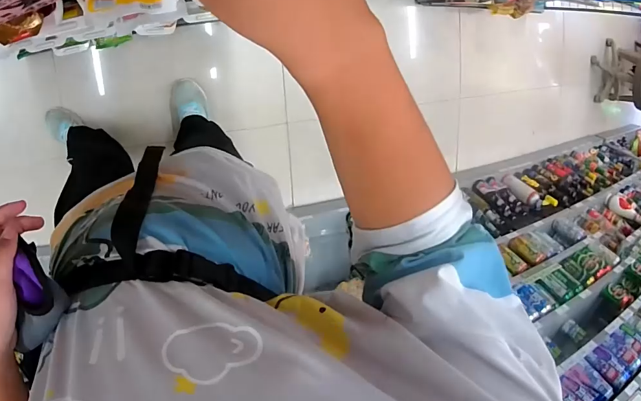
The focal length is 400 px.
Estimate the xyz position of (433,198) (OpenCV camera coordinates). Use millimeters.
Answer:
(86, 0, 295)

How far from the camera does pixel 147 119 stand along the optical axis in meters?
1.221

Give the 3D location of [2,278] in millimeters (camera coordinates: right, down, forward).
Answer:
(-270, 80, 259)

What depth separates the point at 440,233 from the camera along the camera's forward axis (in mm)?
311

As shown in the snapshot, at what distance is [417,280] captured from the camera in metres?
0.283

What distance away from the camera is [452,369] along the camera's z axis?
23.6cm

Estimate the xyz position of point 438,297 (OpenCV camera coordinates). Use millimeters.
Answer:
(85, 70, 270)

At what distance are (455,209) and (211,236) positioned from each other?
0.743ft

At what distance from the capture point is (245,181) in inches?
19.67

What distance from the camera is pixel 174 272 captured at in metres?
0.328

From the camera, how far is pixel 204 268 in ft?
1.138

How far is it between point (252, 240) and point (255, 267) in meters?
0.032

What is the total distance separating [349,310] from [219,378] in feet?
0.382

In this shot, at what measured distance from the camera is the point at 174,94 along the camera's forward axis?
3.970ft

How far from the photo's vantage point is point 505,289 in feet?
1.034
